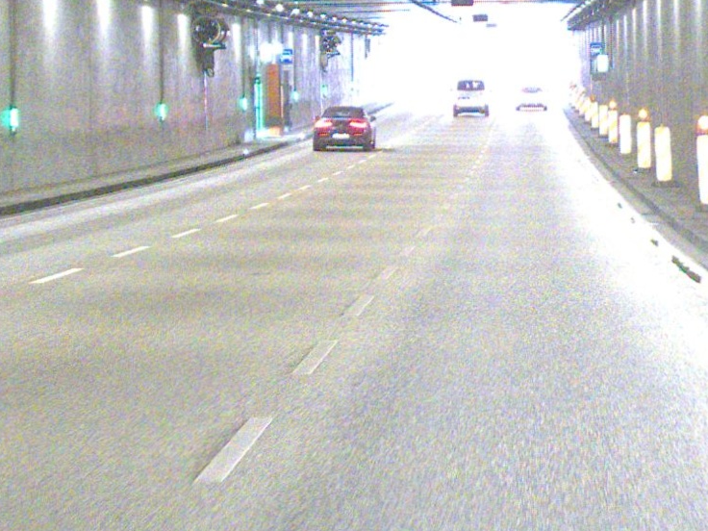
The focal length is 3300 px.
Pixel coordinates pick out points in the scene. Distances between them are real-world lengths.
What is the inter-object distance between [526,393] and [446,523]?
6083mm

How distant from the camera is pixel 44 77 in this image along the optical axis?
61243 mm

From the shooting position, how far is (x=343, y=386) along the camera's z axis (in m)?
19.4

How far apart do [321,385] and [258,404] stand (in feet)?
4.60

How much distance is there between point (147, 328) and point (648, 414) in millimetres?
7057

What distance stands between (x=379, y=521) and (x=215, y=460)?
7.62ft

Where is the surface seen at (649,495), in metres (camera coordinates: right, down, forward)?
(1.24, 0.96, 13.81)

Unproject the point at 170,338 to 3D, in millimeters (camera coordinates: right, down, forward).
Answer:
(-1269, 499, 23025)

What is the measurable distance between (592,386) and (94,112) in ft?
161

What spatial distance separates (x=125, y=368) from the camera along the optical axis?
20.2 metres

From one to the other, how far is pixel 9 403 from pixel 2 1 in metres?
39.5

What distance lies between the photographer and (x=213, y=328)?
959 inches

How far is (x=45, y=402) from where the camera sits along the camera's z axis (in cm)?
1795

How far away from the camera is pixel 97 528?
12538 mm

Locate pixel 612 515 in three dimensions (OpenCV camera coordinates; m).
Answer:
(1.03, 0.99, 13.20)

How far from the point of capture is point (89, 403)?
17850 millimetres

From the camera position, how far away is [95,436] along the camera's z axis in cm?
1607

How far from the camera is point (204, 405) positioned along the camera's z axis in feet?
59.4
